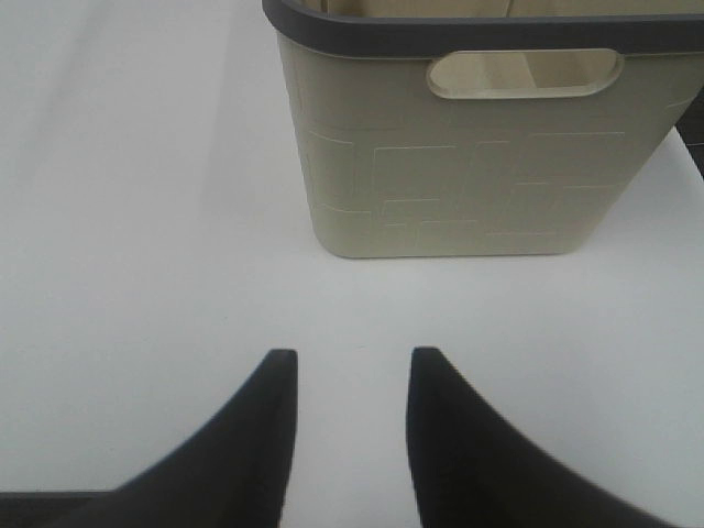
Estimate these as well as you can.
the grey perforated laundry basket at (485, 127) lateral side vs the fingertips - right
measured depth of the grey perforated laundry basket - 30 centimetres
